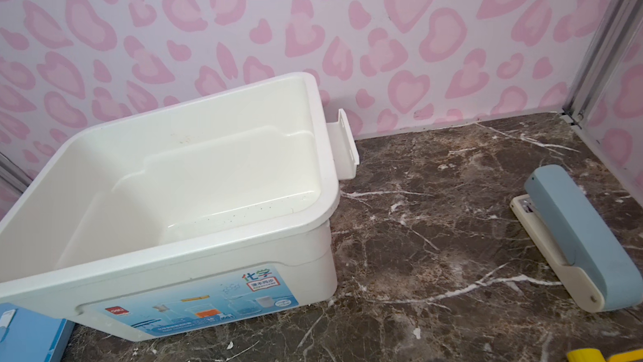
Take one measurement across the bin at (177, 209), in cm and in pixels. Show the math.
Actual size ≈ 26.2 cm
Edge pixels: (124, 118), (180, 332)
Size in pixels = √((180 − 124)² + (332 − 118)²) = 221 px
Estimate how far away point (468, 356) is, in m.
0.279
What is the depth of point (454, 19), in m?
0.421
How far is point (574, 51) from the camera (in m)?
0.448
